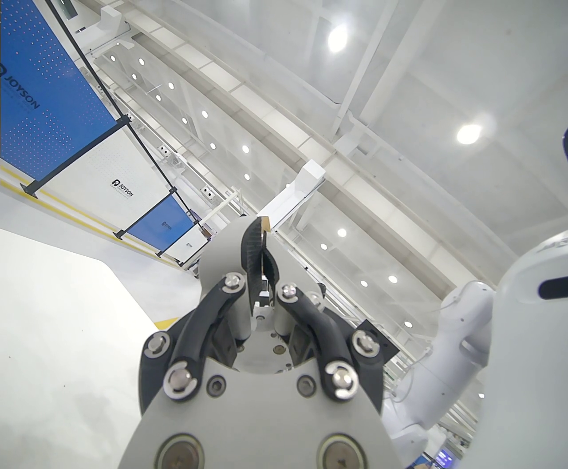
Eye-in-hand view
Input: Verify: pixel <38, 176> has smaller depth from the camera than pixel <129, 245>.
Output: yep
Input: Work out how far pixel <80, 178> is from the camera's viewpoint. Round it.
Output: 2.1 meters
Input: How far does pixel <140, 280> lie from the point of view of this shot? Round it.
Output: 2.6 meters
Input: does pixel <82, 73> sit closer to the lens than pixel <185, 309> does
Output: yep
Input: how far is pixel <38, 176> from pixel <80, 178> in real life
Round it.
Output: 0.4 meters
